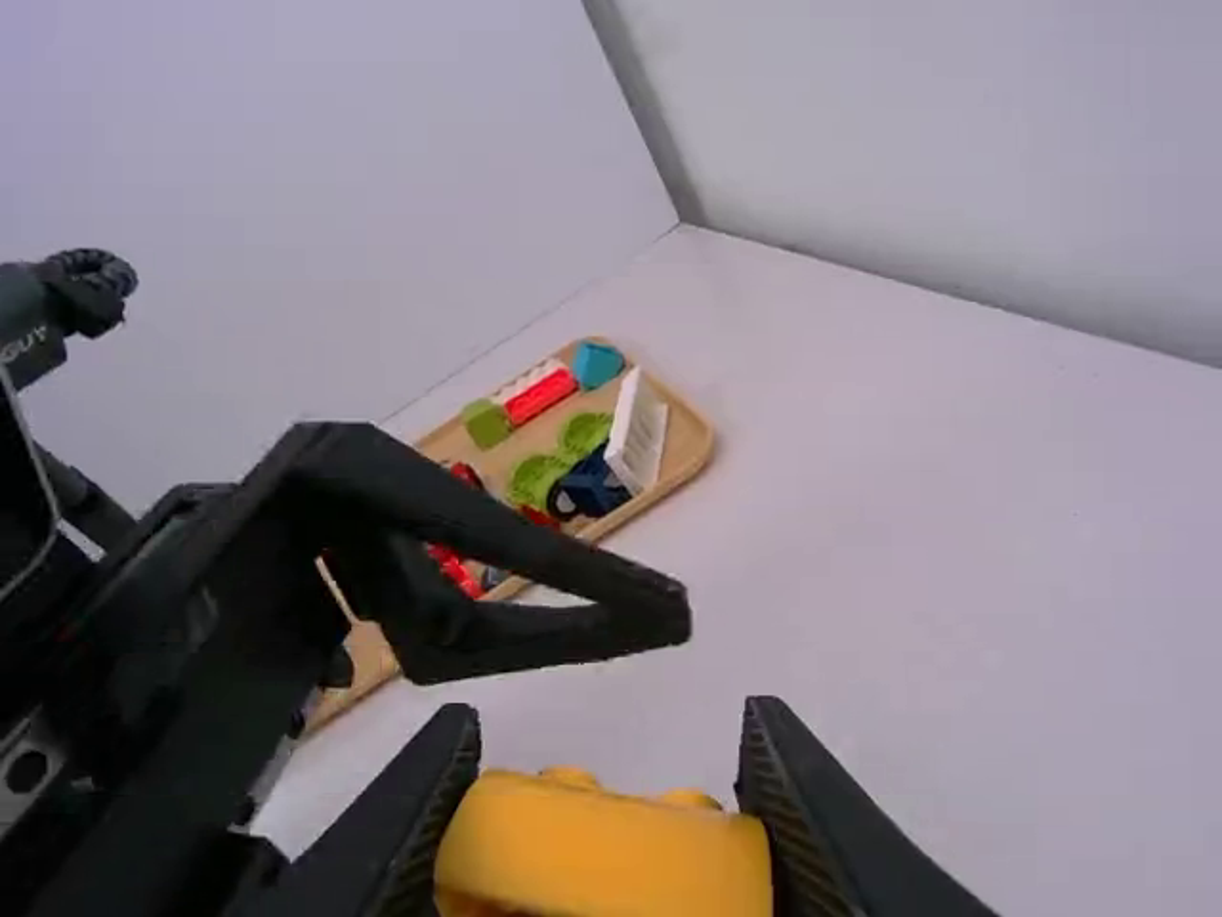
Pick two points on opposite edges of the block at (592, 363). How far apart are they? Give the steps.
Physical size ~ 4.1 cm
Edge pixels: (574, 374), (617, 349)
Size in pixels = sqrt((617 - 574)**2 + (374 - 349)**2) = 50 px
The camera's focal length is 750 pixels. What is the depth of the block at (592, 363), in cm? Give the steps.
Depth = focal length * physical size / size in pixels = 750 * 4.1 / 50 = 61.5 cm
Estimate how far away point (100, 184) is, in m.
0.63
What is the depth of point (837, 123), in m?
0.54
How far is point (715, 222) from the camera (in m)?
0.83
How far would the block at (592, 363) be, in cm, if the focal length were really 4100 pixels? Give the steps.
Depth = focal length * physical size / size in pixels = 4100 * 4.1 / 50 = 336.2 cm
